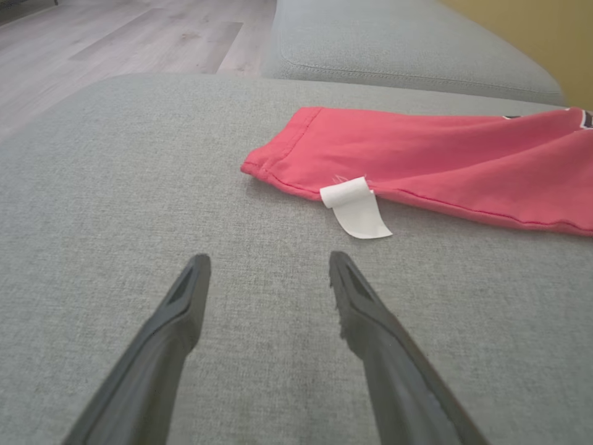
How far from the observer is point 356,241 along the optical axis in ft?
0.570

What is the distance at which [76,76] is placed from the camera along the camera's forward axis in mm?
1221

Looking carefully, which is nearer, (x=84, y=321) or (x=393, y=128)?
(x=84, y=321)

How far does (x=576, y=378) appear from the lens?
0.442 feet

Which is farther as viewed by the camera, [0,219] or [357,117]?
[357,117]

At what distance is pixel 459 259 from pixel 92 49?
1.943 metres

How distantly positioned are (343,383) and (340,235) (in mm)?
79

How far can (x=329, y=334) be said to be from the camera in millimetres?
137

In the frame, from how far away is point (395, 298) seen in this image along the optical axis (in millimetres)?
152

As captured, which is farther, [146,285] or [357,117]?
[357,117]

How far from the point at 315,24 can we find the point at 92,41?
1608mm

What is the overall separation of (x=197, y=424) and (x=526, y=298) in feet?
0.550

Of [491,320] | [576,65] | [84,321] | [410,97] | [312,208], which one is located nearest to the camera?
[84,321]

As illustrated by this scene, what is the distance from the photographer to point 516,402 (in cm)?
12.7

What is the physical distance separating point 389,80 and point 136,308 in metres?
0.540

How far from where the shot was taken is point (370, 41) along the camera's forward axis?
1.862 feet

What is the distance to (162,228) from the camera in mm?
168

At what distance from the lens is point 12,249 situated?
151mm

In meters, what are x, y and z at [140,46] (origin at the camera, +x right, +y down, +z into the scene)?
(-0.827, -0.942, 1.546)

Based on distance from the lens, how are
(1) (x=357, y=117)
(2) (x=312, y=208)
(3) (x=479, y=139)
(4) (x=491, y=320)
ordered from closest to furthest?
(4) (x=491, y=320) < (2) (x=312, y=208) < (3) (x=479, y=139) < (1) (x=357, y=117)

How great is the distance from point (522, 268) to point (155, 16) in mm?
2581

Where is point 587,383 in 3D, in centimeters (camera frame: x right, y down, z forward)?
(12.9, 7.1, 13.4)

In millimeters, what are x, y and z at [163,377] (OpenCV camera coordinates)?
(-30, 35, 64)
